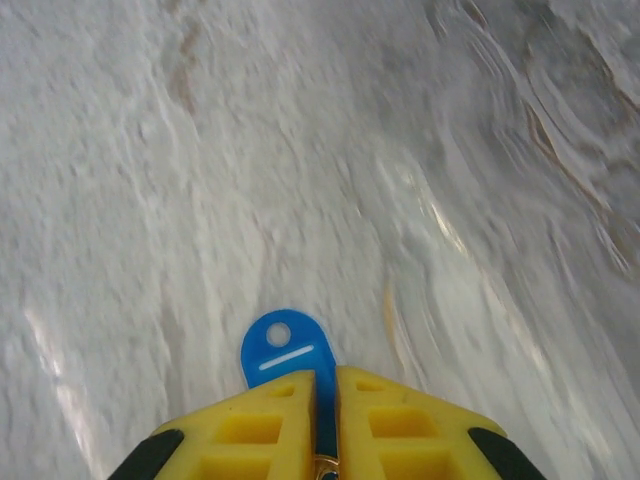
The camera is separated from the marble table at (150, 151) by 11.2 cm.
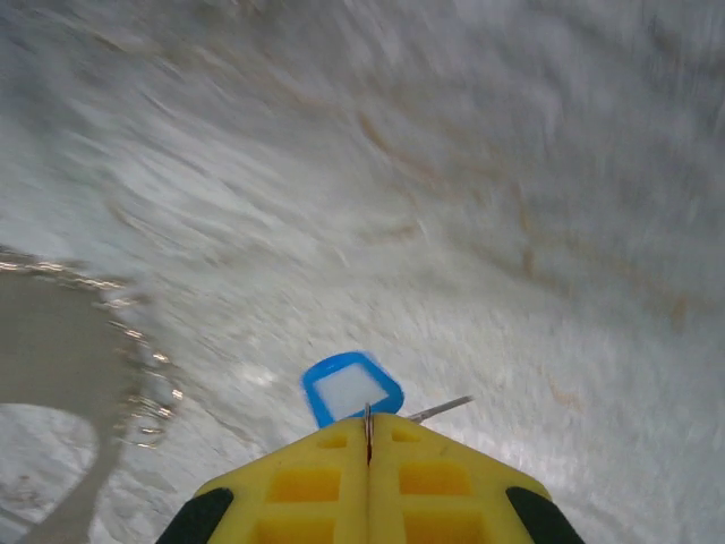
The camera is separated from the surface at (31, 354) by 23.6 cm.
